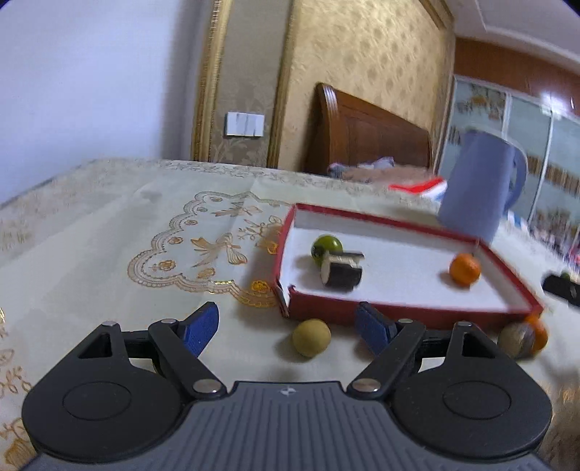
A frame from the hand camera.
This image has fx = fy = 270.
Measured from the camera, pixel (119,128) is 72.8 cm away.
Measured from the camera, pixel (248,183) is 54.5 cm away.
Measured from the camera, pixel (174,149) is 91.8 cm away.
